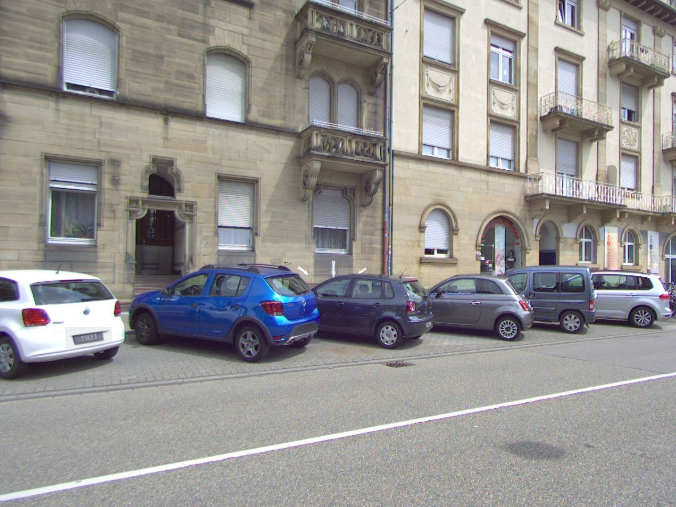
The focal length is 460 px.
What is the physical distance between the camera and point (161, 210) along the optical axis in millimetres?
16012

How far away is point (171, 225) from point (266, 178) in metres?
3.91

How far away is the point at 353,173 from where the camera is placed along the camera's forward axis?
16.1 metres

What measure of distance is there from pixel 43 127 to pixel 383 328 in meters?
9.73

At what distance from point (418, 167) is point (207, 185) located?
7.79m

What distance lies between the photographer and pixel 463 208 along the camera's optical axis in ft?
60.2

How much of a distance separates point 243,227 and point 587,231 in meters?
17.2

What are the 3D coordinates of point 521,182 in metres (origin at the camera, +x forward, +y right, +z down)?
(19.94, 8.04, -3.00)

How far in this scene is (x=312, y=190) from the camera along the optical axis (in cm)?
1544

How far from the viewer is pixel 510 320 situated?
428 inches

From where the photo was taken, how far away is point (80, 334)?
736 cm

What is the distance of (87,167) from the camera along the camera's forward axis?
1268 centimetres

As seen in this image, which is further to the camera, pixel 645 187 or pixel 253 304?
pixel 645 187

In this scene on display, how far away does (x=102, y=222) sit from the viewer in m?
12.6

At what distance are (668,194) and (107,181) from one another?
92.6ft

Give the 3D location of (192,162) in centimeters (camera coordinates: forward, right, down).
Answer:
(1370, -417, -249)

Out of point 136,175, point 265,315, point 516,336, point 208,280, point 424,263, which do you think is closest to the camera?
point 265,315

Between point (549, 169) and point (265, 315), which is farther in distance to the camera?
point (549, 169)

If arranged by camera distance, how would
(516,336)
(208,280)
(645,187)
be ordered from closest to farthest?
(208,280), (516,336), (645,187)

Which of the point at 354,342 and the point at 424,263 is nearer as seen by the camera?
the point at 354,342

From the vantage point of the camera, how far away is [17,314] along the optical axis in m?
6.80

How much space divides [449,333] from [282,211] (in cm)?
660

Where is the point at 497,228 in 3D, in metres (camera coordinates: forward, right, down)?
(19.84, 6.97, -1.07)
